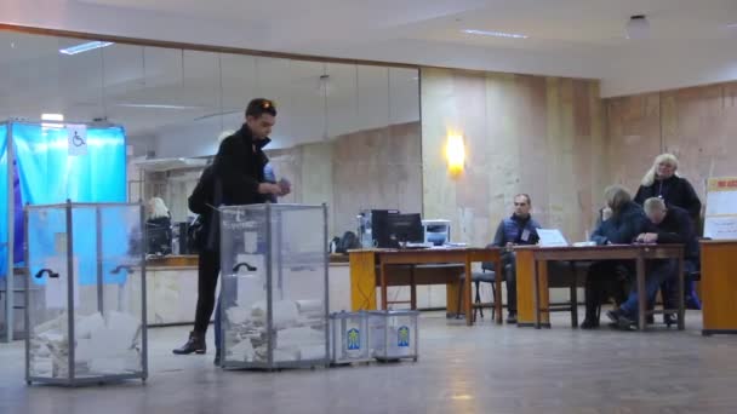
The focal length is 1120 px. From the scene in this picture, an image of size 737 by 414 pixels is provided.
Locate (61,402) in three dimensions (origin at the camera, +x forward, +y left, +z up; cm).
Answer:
(564, 154, -98)

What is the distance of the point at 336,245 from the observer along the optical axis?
13.8 m

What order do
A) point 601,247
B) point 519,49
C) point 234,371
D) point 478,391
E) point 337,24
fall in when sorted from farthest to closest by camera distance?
point 519,49, point 337,24, point 601,247, point 234,371, point 478,391

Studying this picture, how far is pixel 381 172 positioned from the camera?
14.3m

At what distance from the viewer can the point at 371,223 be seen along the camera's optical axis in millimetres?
12391

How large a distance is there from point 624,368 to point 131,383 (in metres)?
2.93

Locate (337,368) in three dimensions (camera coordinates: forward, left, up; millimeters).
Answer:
(7156, 197, -1030)

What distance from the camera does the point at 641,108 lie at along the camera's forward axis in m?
15.8

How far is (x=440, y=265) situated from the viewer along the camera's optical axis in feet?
42.5

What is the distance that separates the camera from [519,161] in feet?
50.8

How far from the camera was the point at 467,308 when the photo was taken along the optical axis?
1166 centimetres

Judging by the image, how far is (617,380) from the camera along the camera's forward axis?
6.15 metres

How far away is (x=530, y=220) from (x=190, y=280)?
395 centimetres

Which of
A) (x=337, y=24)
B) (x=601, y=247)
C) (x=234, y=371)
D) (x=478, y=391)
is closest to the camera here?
(x=478, y=391)

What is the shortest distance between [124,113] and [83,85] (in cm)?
54

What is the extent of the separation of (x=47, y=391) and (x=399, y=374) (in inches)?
79.0

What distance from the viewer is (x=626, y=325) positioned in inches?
406

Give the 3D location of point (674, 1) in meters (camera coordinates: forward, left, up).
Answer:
(12.57, -3.42, 2.30)

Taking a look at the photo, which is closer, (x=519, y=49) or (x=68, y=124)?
(x=68, y=124)

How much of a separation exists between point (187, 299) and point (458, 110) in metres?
4.55

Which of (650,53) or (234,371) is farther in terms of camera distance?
(650,53)

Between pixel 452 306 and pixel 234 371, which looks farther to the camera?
pixel 452 306

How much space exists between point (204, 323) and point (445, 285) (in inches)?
260
